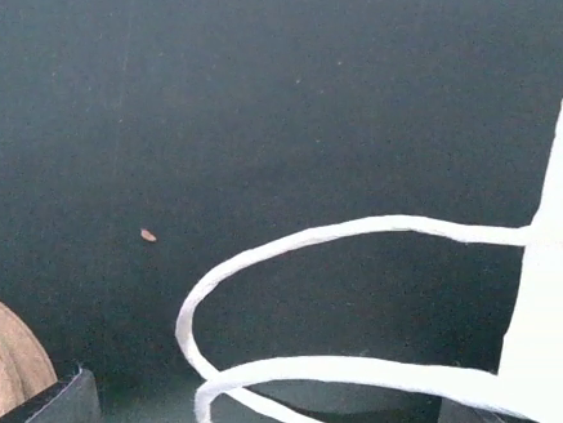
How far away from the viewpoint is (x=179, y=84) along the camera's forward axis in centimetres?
18.2

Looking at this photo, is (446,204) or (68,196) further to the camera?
(446,204)

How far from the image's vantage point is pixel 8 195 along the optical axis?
0.162 m

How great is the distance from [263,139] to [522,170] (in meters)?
0.103

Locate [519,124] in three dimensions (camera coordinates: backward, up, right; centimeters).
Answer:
(-20.5, 3.5, 9.5)

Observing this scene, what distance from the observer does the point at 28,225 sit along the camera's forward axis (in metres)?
0.161

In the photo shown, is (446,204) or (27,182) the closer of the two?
(27,182)

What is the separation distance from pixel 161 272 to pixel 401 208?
0.089m

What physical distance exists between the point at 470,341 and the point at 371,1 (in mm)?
136

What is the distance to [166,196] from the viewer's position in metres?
0.171

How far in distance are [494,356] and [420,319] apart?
3.0 cm

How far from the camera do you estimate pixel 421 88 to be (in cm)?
20.1

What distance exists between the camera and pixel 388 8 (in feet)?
0.678

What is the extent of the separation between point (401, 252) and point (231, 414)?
3.19 inches

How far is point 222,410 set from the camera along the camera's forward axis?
15.8 cm

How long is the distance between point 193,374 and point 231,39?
12.1 centimetres

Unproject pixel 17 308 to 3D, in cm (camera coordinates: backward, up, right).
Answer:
(-15.4, -3.0, -8.3)

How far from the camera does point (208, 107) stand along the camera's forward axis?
0.597 ft

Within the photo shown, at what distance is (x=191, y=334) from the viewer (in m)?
0.162

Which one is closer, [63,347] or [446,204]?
[63,347]

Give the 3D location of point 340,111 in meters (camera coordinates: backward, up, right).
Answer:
(-0.191, 0.037, 0.022)
